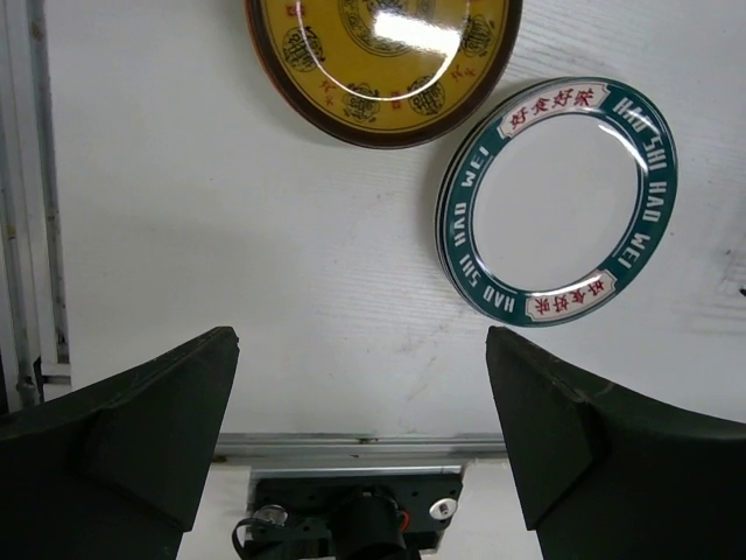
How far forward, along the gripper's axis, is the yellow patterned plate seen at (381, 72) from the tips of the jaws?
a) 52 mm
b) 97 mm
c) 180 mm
c
